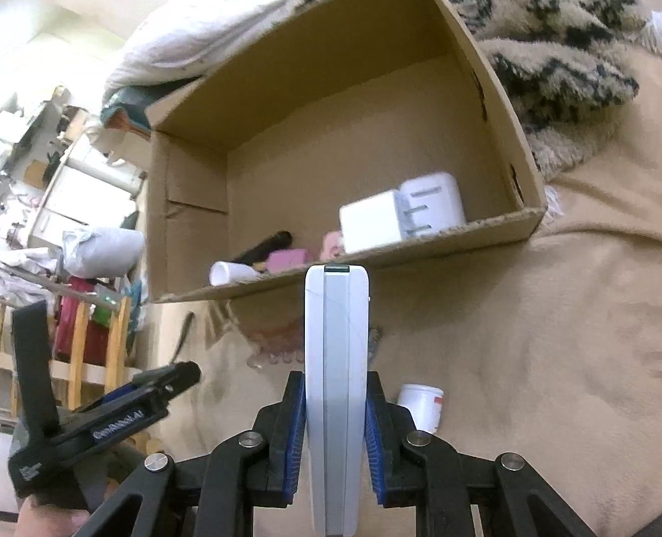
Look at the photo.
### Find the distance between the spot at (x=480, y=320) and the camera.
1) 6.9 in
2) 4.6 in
1

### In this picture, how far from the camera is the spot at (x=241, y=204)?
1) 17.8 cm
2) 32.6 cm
2

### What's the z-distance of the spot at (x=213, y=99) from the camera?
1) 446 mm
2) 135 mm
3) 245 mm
3

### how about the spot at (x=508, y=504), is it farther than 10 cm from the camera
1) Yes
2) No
2

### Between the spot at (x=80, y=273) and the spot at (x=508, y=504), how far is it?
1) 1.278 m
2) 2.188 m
2

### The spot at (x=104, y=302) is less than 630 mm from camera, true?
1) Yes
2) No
2

